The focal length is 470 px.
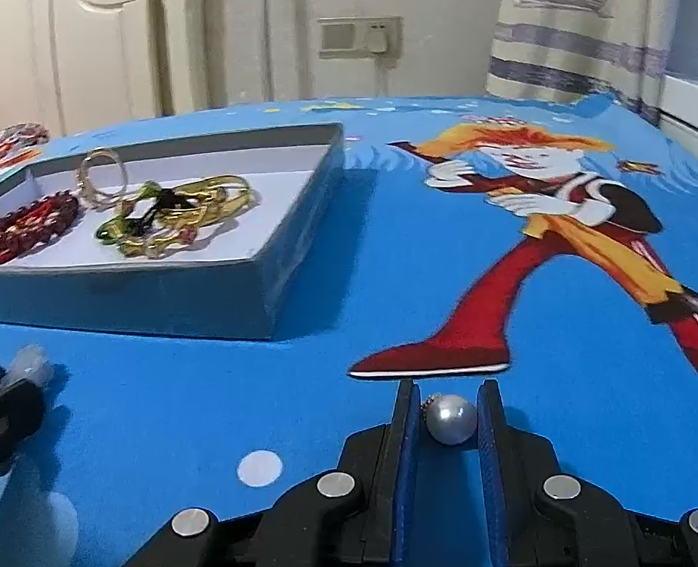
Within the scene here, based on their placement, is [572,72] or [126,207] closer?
[126,207]

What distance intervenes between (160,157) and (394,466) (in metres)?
0.303

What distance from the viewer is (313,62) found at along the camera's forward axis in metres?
0.941

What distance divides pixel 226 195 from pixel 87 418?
0.475 feet

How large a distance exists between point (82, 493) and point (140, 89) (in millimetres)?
1077

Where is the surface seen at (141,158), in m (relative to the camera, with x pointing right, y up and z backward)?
(-0.158, 0.090, -0.318)

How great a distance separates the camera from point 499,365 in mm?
145

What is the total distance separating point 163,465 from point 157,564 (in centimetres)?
7.4

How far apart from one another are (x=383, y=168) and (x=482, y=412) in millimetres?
237

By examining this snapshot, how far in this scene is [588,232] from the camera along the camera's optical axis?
21.4 centimetres

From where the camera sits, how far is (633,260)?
189 millimetres

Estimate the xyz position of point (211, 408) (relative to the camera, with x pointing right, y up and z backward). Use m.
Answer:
(-0.045, -0.039, -0.141)

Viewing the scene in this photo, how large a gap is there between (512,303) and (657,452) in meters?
0.082

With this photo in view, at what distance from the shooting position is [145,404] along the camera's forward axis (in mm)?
145

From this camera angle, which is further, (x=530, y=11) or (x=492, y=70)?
(x=492, y=70)

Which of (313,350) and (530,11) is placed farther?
(530,11)

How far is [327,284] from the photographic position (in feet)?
0.639

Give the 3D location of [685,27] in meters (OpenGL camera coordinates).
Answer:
(0.341, 0.280, -0.349)

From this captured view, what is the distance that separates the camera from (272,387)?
147mm

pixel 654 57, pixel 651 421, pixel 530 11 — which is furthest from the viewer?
pixel 530 11

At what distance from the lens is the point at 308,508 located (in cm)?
6.9

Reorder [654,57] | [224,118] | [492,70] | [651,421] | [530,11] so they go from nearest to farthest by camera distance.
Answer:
[651,421], [654,57], [224,118], [530,11], [492,70]

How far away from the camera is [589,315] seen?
160 mm
